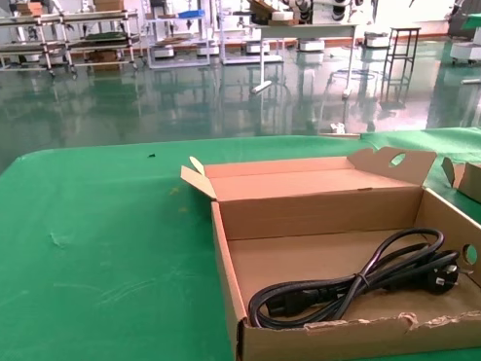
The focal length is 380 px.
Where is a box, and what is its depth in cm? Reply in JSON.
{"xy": [110, 1], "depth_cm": 437.6}
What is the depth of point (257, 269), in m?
0.41
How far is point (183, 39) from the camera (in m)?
4.71
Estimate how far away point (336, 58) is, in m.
4.72
